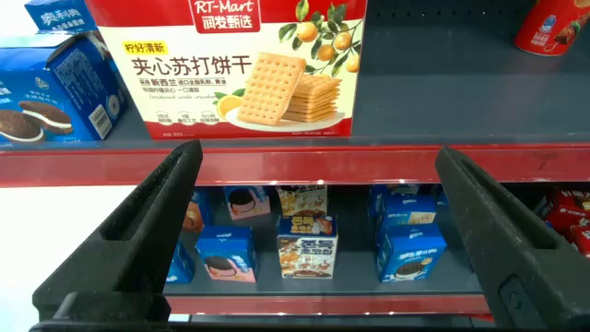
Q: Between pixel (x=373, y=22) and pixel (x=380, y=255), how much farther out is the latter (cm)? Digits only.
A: 12.3
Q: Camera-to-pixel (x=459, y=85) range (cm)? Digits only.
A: 36.5
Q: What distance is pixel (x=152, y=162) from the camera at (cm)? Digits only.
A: 30.3
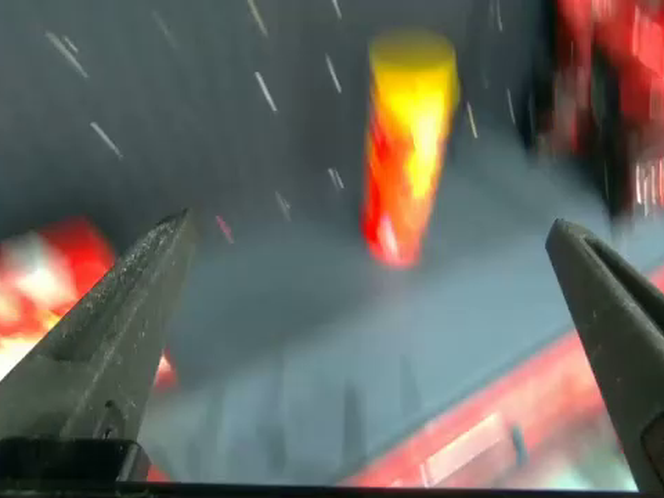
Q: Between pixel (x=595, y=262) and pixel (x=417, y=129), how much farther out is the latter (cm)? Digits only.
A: 24.7
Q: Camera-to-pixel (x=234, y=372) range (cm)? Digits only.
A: 40.2
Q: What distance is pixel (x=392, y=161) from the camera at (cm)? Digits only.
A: 38.2
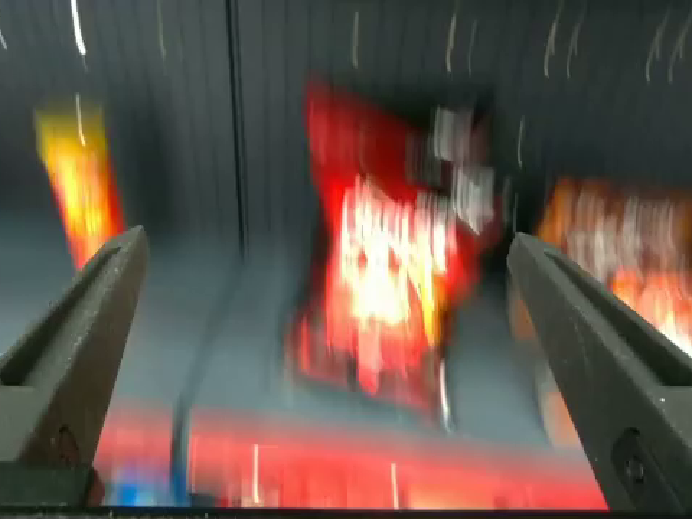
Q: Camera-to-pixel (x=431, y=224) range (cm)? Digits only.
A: 43.1
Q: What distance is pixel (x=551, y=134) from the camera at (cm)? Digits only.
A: 55.5
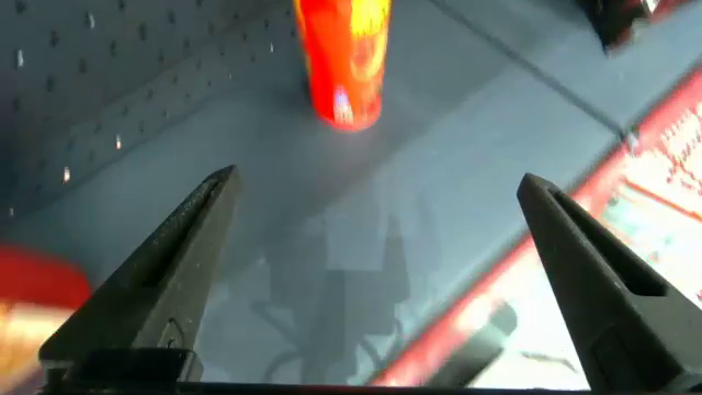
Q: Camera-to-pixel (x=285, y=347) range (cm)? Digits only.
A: 25.2
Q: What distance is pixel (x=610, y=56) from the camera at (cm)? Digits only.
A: 34.9
